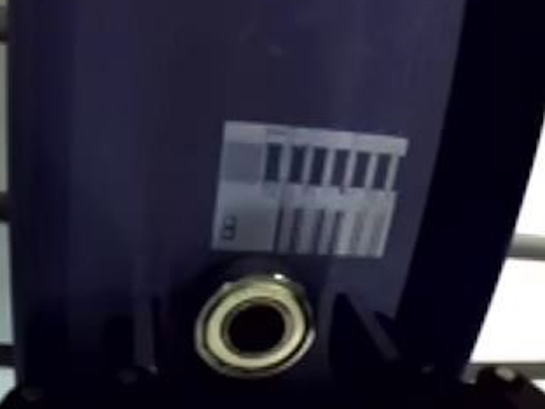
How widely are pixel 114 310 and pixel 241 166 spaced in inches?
2.11

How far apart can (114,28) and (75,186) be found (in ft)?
0.135

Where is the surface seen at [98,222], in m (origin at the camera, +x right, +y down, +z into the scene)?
(-0.045, 0.005, 0.169)

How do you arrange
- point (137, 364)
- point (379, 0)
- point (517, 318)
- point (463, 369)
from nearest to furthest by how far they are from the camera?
point (137, 364)
point (379, 0)
point (463, 369)
point (517, 318)

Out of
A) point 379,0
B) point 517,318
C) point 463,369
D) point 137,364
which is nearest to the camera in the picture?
point 137,364

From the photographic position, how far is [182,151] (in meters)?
0.166

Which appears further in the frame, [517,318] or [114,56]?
[517,318]

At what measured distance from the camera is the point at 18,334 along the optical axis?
0.149m

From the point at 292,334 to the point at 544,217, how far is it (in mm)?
94

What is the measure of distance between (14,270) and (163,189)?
0.044m

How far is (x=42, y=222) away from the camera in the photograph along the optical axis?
0.518 feet

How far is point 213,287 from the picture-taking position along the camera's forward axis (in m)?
0.175

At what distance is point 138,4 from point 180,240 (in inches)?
2.46

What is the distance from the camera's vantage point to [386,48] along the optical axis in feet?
0.545

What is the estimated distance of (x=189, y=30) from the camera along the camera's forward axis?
154 mm

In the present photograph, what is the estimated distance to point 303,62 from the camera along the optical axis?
163mm

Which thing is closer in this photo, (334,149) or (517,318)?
(334,149)

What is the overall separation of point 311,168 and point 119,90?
53 millimetres

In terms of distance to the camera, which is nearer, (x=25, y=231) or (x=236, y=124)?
(x=25, y=231)

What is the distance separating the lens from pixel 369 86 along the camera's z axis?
16.9cm

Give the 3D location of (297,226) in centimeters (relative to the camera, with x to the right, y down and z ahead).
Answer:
(0.7, 0.6, 18.1)

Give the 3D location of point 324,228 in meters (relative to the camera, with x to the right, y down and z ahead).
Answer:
(0.014, 0.006, 0.183)

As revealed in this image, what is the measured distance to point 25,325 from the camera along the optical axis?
0.150 metres
